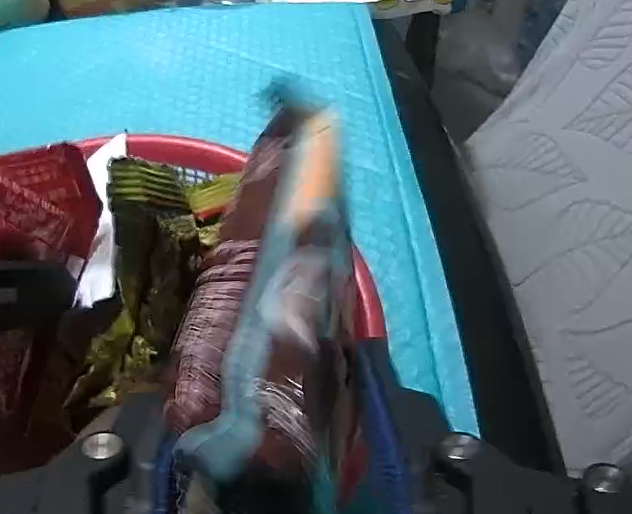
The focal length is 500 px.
Of the surface at x=188, y=379 and the surface at x=462, y=420, the more distant from the viewpoint is the surface at x=462, y=420.
Of the surface at x=286, y=473 and the surface at x=143, y=307, the more distant from the viewpoint is the surface at x=143, y=307.
The estimated distance from the surface at x=76, y=498 to the surface at x=463, y=467 is 2.4 inches.
Looking through the camera, the surface at x=463, y=467 is about 2.9 inches away.
A string stretched from the surface at x=229, y=346 to the surface at x=143, y=307 would measure 1.7 inches.
Relative to the camera, the surface at x=76, y=498 sits at a depth of 2.5 inches.
